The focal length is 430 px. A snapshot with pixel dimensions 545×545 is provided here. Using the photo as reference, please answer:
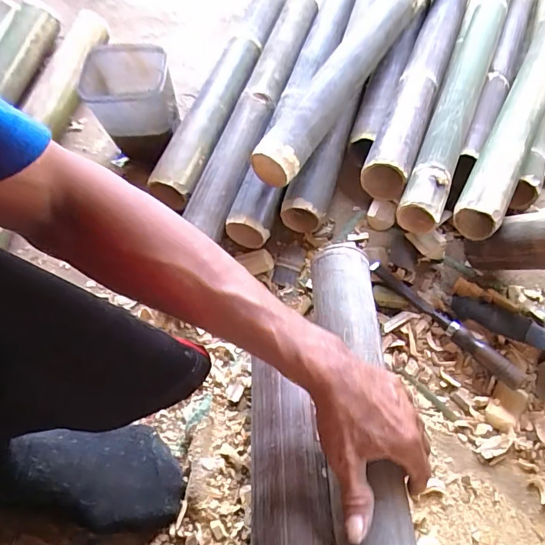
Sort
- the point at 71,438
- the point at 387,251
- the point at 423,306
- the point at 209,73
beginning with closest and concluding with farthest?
the point at 71,438 → the point at 423,306 → the point at 387,251 → the point at 209,73

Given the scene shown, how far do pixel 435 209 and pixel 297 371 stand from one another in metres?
0.282

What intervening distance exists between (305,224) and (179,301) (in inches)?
12.41

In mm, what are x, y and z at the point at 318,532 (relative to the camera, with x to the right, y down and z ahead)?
(41, 224, 358)

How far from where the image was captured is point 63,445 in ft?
1.580

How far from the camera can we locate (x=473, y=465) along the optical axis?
45.6cm

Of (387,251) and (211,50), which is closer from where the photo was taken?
(387,251)

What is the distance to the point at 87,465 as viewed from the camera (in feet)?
1.548

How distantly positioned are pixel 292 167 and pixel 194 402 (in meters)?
0.317

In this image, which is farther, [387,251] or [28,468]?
[387,251]

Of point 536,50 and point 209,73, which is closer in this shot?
point 536,50

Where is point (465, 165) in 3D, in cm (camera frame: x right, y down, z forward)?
(27.1, -15.0, 58.7)

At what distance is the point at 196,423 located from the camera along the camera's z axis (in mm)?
499

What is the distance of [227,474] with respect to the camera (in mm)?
476

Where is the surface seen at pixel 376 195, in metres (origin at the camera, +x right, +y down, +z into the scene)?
(0.141, -0.103, 0.577)

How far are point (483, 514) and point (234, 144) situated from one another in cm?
57.0

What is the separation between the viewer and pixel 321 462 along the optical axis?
1.326ft

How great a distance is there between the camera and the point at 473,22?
2.322ft

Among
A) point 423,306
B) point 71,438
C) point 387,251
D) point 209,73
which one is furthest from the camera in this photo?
point 209,73

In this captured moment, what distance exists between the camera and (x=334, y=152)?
2.126 feet

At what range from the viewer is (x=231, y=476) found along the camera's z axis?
1.563ft

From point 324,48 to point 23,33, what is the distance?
0.531 meters

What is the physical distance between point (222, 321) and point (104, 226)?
10.9 cm
